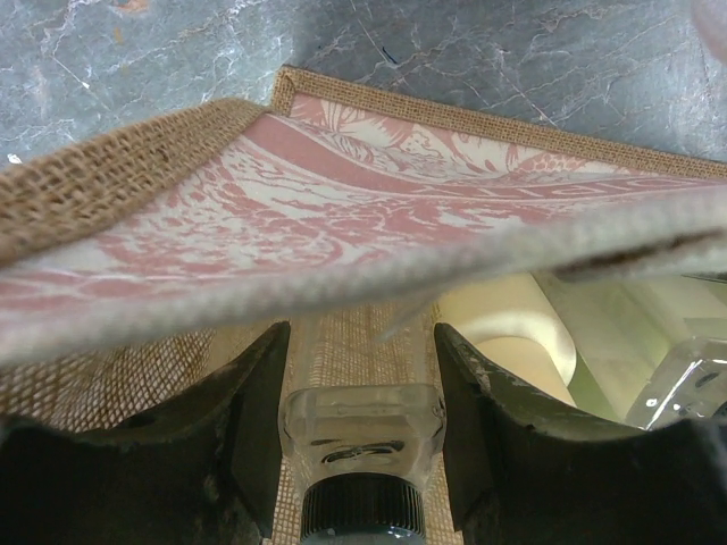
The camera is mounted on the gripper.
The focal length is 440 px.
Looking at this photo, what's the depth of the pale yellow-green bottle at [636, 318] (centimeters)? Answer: 15.8 cm
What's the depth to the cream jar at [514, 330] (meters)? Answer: 0.172 m
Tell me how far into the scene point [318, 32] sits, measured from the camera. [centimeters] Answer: 23.3 cm
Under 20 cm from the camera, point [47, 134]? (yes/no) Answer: no
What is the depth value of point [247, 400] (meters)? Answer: 0.088 m
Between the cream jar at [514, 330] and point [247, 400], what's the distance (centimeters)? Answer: 11.6 cm
